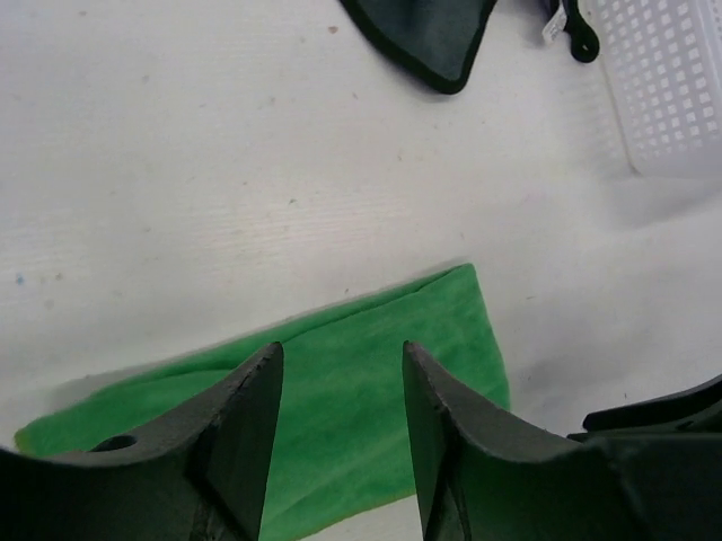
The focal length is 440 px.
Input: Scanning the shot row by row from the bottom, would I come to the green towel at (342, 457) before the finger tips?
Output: Yes.
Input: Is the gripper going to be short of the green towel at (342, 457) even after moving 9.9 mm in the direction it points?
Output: Yes.
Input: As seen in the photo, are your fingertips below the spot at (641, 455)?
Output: No.
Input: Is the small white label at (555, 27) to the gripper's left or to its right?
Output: right
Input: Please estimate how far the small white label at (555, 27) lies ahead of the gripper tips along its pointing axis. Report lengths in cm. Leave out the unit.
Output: 30.0
